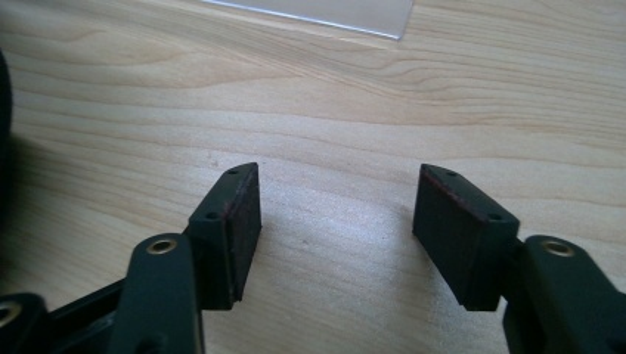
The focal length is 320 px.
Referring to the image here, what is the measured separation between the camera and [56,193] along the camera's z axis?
4.74 inches

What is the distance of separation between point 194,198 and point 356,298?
2.64 inches

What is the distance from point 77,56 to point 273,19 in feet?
0.322

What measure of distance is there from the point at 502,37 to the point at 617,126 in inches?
2.48

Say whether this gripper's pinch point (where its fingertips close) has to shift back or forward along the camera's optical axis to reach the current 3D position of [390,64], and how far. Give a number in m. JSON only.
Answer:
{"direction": "forward", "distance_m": 0.037}

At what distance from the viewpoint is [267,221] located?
0.370 ft

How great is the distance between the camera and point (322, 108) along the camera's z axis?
5.40 inches

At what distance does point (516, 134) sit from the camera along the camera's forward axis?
0.130 metres

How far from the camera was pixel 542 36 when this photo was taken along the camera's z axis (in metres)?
0.158

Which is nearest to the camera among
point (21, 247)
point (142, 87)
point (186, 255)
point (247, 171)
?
point (186, 255)

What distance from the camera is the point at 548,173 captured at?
121 mm

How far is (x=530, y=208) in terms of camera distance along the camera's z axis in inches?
4.49

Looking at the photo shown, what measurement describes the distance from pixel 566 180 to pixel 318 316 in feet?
0.343

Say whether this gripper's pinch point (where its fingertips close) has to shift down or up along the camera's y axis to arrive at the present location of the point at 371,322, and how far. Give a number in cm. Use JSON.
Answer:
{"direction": "down", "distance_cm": 3.7}

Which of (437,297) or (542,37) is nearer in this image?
(437,297)

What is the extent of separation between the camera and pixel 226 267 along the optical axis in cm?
7.0

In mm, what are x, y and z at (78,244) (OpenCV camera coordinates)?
(-81, 23, 111)

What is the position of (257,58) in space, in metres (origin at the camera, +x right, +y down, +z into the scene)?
(-0.026, -0.056, 0.152)

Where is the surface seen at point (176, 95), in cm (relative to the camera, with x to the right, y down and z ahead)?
(-6.0, -3.6, 14.2)

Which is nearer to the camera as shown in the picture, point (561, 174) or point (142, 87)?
point (561, 174)

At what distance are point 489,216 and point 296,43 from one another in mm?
124

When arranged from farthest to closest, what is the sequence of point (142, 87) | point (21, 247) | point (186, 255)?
point (142, 87) > point (21, 247) > point (186, 255)

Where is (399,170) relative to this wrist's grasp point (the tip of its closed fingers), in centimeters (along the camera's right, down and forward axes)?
(2.4, -0.9, 1.0)

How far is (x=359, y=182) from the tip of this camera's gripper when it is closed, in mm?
12

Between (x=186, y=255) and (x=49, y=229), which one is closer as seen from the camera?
(x=186, y=255)

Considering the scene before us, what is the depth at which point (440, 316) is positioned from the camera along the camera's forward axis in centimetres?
9.7
